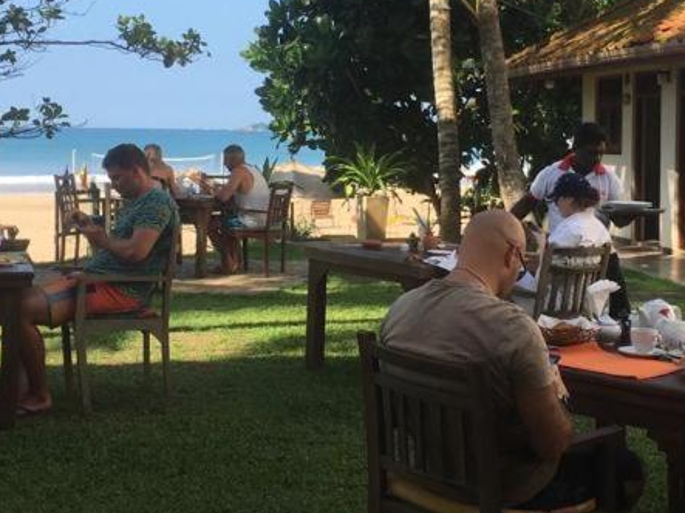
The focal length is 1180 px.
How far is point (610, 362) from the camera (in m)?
3.832
